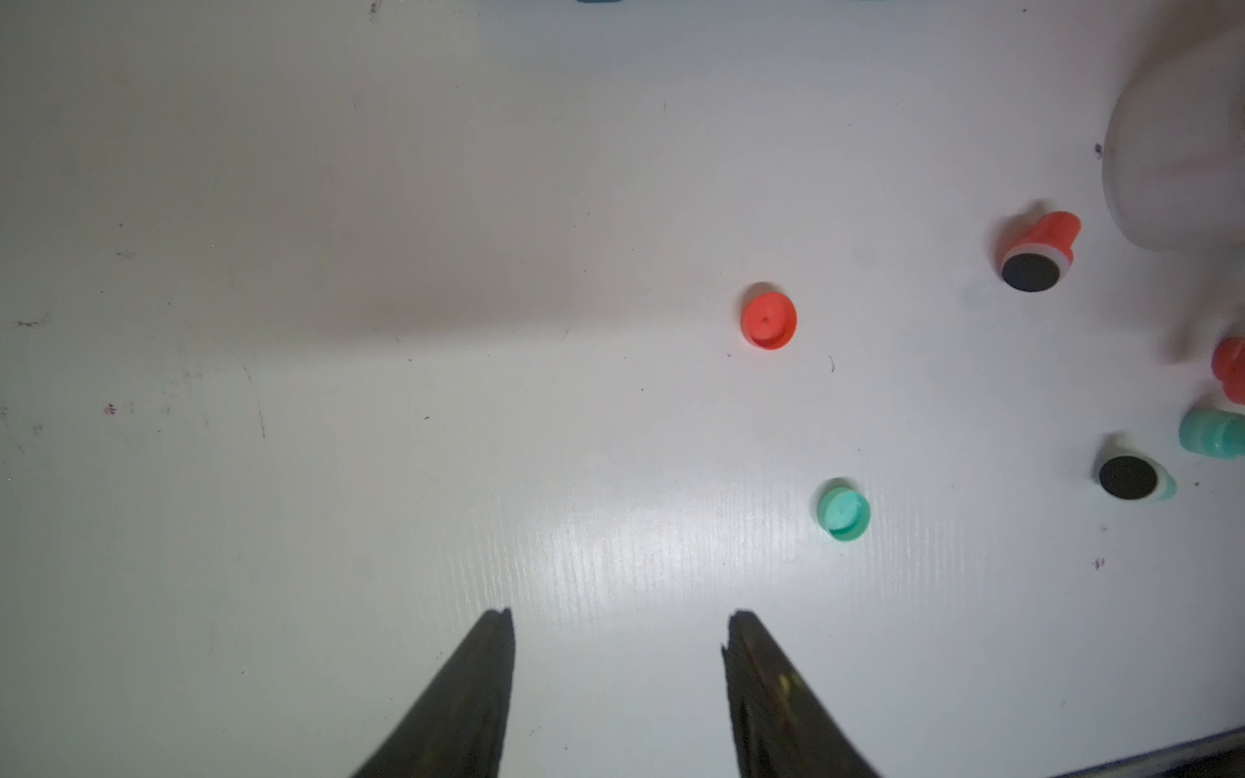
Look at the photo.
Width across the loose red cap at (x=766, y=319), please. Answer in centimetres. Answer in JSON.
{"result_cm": 2.8}
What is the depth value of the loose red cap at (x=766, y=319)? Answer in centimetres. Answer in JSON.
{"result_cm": 21.6}
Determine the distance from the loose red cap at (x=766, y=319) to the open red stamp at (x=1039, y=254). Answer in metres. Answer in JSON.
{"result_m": 0.137}
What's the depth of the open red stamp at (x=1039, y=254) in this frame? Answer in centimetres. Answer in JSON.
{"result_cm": 21.3}
